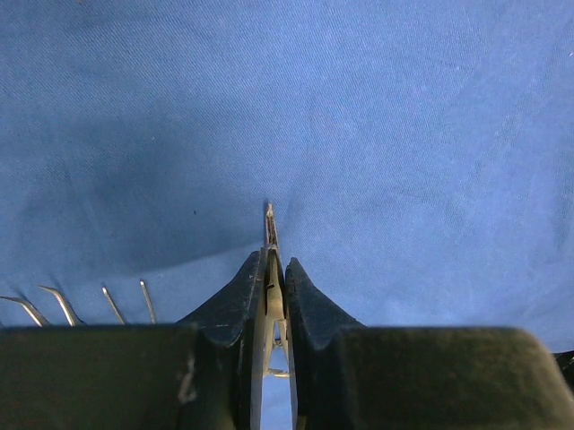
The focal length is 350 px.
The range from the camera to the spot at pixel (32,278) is 14cm.
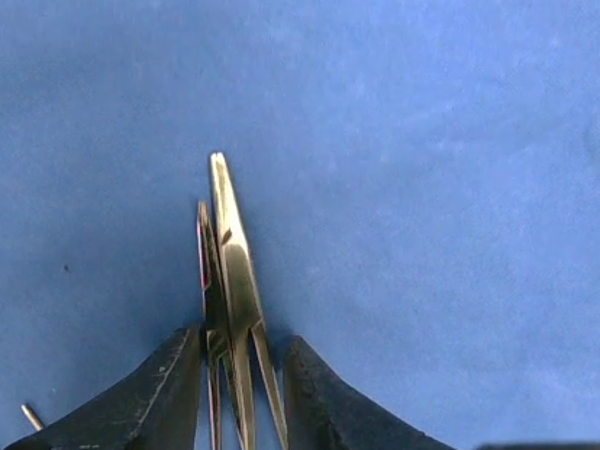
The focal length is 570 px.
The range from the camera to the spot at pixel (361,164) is 13cm.
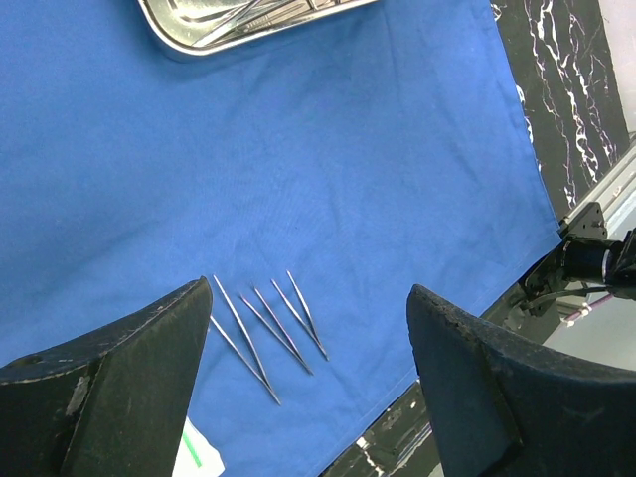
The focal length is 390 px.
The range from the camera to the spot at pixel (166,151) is 29cm.
